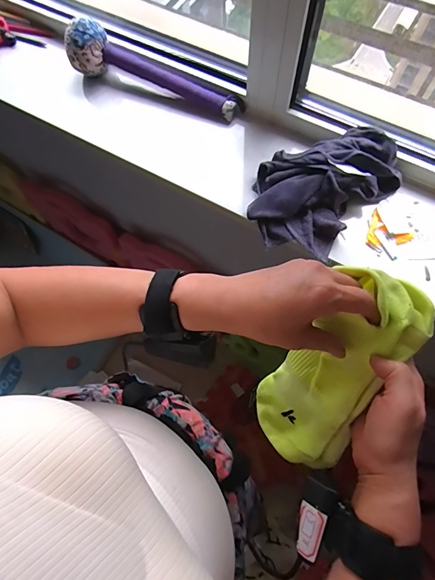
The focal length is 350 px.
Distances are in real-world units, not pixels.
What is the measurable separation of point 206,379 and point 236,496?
0.979 m

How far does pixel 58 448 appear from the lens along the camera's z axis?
0.198 m

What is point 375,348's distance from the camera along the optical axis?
12.90 inches

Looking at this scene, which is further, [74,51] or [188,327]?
[74,51]

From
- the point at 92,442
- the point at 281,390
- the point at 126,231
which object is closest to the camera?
the point at 92,442

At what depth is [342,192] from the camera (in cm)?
49.4

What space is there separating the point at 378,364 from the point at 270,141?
0.461 metres

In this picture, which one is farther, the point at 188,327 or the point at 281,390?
the point at 281,390

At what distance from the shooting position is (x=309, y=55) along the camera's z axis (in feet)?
1.657

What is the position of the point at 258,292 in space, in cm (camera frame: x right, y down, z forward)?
(3.5, 0.2, 29.5)

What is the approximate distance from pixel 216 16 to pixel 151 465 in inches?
62.85

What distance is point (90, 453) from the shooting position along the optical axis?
207 millimetres

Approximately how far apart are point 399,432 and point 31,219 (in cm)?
144.8

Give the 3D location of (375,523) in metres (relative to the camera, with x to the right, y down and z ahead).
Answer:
(0.127, 0.187, 0.278)

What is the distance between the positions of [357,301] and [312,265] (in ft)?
0.158

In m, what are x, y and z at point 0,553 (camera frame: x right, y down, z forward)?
(-0.092, 0.112, 0.148)

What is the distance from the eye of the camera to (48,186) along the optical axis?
3.484ft

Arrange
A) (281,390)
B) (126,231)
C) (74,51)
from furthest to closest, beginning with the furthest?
(126,231) → (74,51) → (281,390)

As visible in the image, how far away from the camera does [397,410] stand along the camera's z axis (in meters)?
0.284

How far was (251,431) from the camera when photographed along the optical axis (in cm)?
132.9

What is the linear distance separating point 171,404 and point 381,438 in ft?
0.799

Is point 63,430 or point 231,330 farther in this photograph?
point 231,330

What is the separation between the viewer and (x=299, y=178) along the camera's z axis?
1.652 ft
